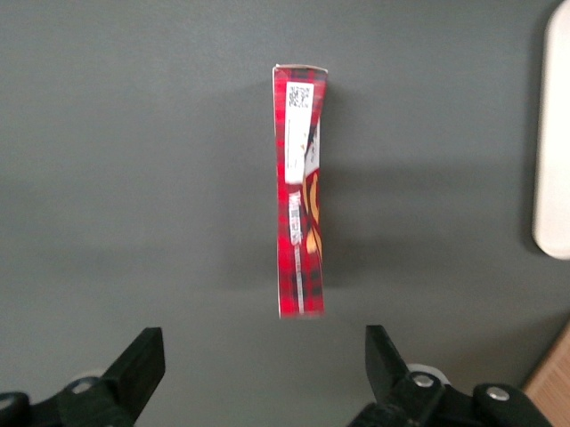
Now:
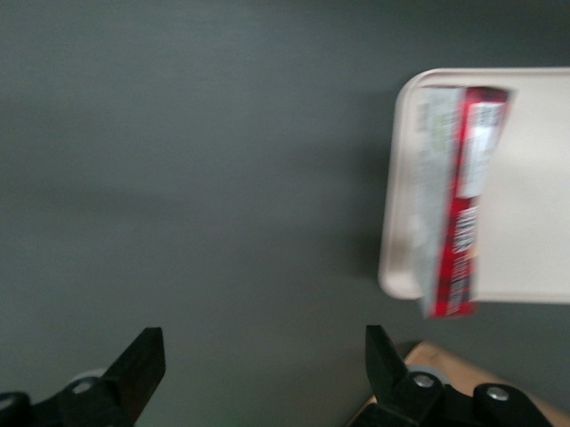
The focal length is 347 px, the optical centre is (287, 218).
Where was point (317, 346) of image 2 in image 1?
[459, 332]
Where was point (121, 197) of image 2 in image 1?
[233, 195]
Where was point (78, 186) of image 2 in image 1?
[185, 190]
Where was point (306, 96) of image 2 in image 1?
[436, 47]
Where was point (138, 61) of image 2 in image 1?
[247, 39]
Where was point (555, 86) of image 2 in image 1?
out of view
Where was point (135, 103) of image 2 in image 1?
[246, 86]
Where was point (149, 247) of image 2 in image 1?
[266, 248]
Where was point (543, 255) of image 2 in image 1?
out of view
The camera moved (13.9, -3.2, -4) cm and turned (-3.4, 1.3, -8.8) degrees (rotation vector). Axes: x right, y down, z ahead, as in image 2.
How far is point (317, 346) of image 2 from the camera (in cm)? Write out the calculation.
In image 1: (459, 332)
Lens distortion: small
Without the rotation = (459, 332) rotated by (3.4, -1.3, 8.8) degrees = (429, 332)
Disparity in x = 429 - 317 = 112 px
Pixels from centre = 429 - 287 = 142 px
Depth = (focal length * move right - pixels from centre * move ahead) / disparity = (347 * 13.9 - 142 * (-4)) / 112 = (4823.3 - (-568)) / 112 = 5391.3 / 112 = 48.1 cm
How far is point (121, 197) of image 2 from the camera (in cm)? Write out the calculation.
In image 1: (233, 195)
Lens distortion: small
Without the rotation = (233, 195) rotated by (3.4, -1.3, 8.8) degrees = (230, 165)
Disparity in x = 230 - 121 = 109 px
Pixels from centre = 230 - 287 = -57 px
Depth = (focal length * move right - pixels from centre * move ahead) / disparity = (347 * 13.9 - (-57) * (-4)) / 109 = (4823.3 - 228) / 109 = 4595.3 / 109 = 42.2 cm
